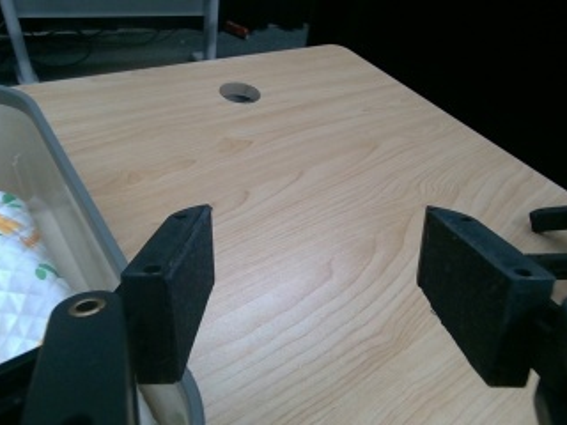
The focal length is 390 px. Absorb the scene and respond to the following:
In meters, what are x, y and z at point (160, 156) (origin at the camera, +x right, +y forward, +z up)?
(-0.113, 0.352, 0.051)

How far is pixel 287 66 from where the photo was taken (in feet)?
1.74

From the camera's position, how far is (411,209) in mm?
368

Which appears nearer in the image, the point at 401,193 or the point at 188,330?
the point at 188,330

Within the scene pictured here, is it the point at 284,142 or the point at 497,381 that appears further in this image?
the point at 284,142

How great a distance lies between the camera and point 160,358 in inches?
2.93

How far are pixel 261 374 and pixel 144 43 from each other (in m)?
1.96

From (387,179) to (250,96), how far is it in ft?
0.63

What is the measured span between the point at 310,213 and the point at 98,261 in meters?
0.19

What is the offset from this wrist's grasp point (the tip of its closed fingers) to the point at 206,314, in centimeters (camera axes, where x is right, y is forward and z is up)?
(-5.9, 13.9, -6.0)

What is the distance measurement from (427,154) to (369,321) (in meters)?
0.25

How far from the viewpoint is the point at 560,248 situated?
1.219 ft

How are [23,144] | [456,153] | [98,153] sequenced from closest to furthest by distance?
[23,144] < [98,153] < [456,153]

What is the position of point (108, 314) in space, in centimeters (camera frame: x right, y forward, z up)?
(-2.9, 6.4, -1.7)

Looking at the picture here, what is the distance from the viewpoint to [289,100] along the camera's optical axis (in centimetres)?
46.8

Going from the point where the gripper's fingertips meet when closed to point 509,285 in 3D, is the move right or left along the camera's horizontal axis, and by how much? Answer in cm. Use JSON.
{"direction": "right", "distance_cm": 3.1}

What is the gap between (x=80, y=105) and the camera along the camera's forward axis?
0.38 m

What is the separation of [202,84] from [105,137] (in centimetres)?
14.7

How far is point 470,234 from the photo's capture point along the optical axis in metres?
0.08

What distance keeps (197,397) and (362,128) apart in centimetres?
38.1

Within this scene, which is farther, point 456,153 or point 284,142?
point 456,153

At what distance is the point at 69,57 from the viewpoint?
1616mm

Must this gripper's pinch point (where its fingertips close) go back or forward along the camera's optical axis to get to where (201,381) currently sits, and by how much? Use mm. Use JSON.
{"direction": "forward", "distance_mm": 110}

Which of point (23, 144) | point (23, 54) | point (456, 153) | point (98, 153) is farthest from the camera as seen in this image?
point (23, 54)

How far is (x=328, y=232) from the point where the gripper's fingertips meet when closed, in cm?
21.5

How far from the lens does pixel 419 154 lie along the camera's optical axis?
0.44m

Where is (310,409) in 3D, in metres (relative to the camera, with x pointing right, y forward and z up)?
(0.016, 0.224, -0.116)
